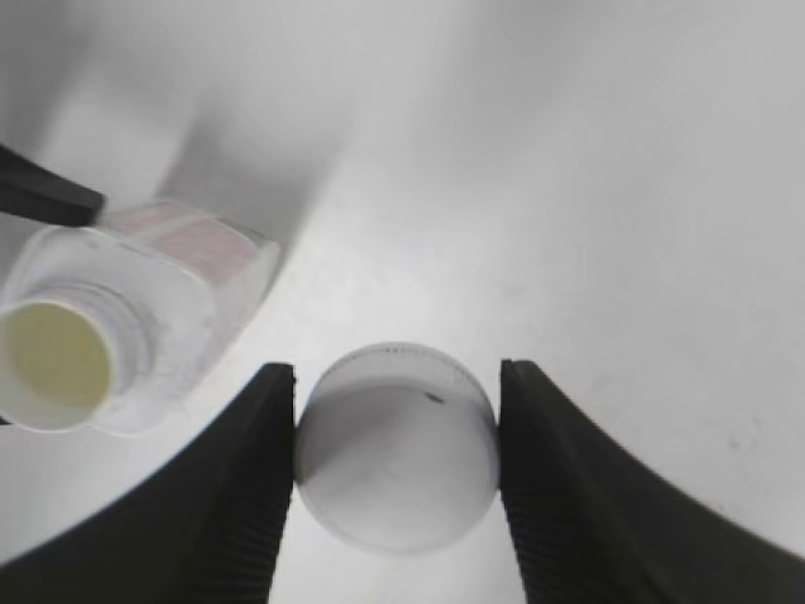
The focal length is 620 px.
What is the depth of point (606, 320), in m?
0.263
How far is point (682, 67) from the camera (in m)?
0.238
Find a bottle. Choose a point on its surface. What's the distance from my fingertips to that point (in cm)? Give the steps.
Where the fingertips would meet: pixel (399, 408), depth ≈ 12.1 cm
Bottle: pixel (121, 308), depth ≈ 16.3 cm
Forward = object depth − fingertip depth = 16.3 − 12.1 = 4.2 cm
Right of the fingertips ≈ -7.3 cm
Down from the fingertips ≈ -1.8 cm
Total distance = √(forward² + right² + down²) = √(4.2² + (-7.3)² + (-1.8)²) = 8.6 cm
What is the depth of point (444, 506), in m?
0.112
